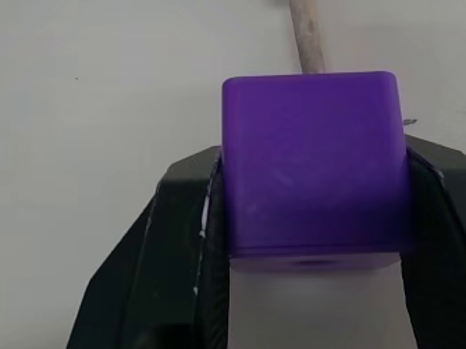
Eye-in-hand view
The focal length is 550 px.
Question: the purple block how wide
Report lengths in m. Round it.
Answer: 0.03

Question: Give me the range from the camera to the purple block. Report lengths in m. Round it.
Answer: 0.08

